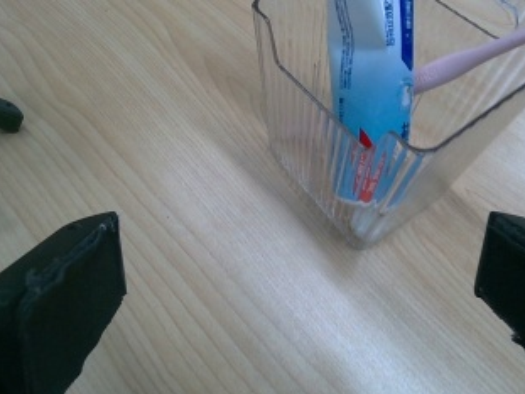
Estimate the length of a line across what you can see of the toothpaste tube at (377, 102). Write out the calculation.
Actual size ≈ 3.8 cm
Edge pixels: (333, 102), (411, 102)
Size in the image = 411 - 333 = 78 px
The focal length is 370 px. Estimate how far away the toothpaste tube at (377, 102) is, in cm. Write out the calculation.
Depth = focal length × actual size / size in the image = 370 × 3.8 / 78 = 18.0 cm
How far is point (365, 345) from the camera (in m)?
0.195
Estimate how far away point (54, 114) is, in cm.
28.1
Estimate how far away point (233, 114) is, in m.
0.274
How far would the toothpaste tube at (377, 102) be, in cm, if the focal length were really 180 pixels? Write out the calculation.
Depth = focal length × actual size / size in the image = 180 × 3.8 / 78 = 8.8 cm
